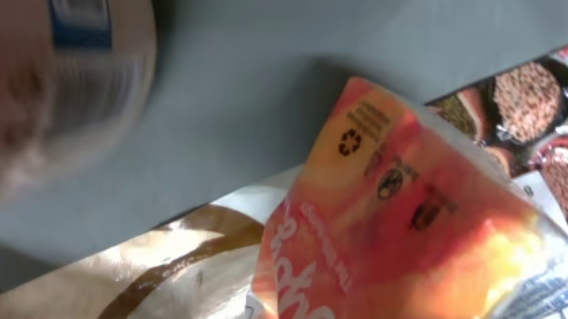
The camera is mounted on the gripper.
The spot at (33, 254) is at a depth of 125 mm.
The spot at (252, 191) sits 113 mm from the camera.
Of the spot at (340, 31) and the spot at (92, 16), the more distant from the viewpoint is the spot at (340, 31).
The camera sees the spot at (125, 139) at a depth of 114 mm.
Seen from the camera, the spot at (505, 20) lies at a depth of 98 mm.
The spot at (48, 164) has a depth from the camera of 80 mm.
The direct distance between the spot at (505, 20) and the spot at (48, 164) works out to 98 mm.
